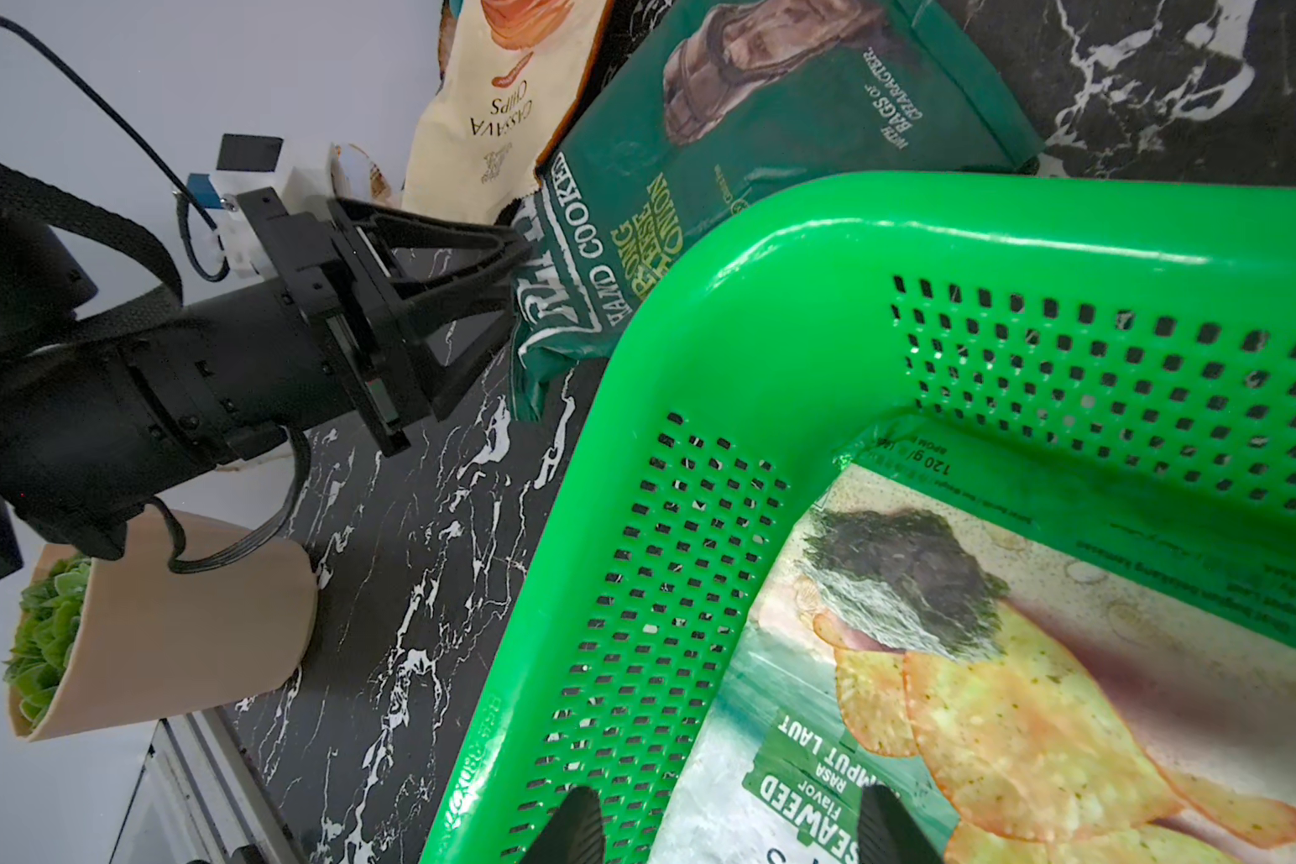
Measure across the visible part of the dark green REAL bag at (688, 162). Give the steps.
True span ~ 22.1 cm
Edges: (531, 242), (957, 27)
Span in the image = sqrt((957 - 531)**2 + (242 - 27)**2) = 477 px
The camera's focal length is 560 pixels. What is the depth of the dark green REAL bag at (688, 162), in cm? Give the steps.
Distance from the camera = focal length * true span / span in the image = 560 * 22.1 / 477 = 25.9 cm
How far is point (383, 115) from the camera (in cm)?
52.8
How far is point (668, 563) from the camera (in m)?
0.193
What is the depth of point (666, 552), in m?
0.192
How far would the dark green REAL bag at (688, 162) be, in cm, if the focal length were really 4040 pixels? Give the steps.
Distance from the camera = focal length * true span / span in the image = 4040 * 22.1 / 477 = 187.2 cm
